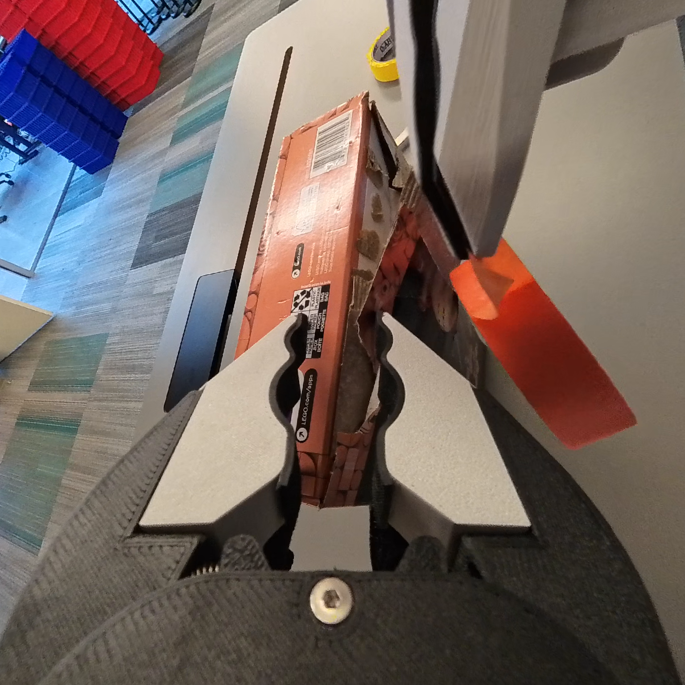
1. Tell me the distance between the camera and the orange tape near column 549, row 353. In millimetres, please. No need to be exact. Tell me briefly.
It's about 105 mm away.
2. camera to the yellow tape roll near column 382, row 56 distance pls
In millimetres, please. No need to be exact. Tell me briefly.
Depth: 603 mm.
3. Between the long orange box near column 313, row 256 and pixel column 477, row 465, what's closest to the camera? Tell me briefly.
Pixel column 477, row 465, by the look of it.
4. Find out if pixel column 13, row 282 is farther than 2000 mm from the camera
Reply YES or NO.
YES.
